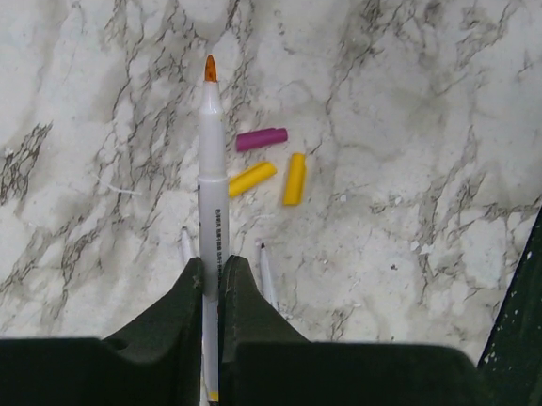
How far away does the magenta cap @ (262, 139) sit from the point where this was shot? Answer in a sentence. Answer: The magenta cap @ (262, 139) appears at a camera distance of 31.7 cm.
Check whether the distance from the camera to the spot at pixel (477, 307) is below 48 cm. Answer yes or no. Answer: Yes
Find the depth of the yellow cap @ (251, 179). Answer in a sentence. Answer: Seen from the camera, the yellow cap @ (251, 179) lies at a depth of 30.9 cm.
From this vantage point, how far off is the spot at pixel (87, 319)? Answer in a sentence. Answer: From the lens, the spot at pixel (87, 319) is about 27.6 cm away.
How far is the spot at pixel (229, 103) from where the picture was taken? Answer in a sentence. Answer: The spot at pixel (229, 103) is at a depth of 32.8 cm.
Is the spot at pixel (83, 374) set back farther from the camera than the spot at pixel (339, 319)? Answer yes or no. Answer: No
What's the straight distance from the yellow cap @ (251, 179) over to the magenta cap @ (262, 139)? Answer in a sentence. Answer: Between the yellow cap @ (251, 179) and the magenta cap @ (262, 139), the distance is 3.3 cm.
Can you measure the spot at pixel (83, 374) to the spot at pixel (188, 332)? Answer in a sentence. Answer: The spot at pixel (83, 374) and the spot at pixel (188, 332) sit about 4.9 cm from each other.
